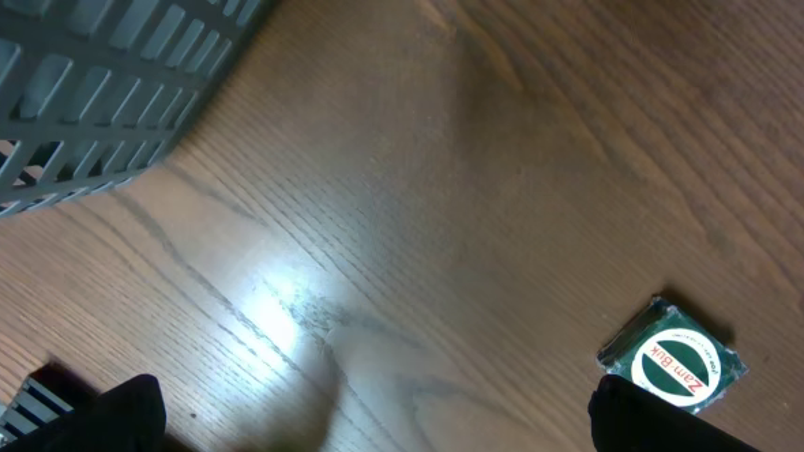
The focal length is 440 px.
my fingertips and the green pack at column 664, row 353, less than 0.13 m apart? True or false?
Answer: False.
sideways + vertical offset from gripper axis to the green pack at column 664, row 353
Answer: 0.194 m to the right / 0.119 m down.
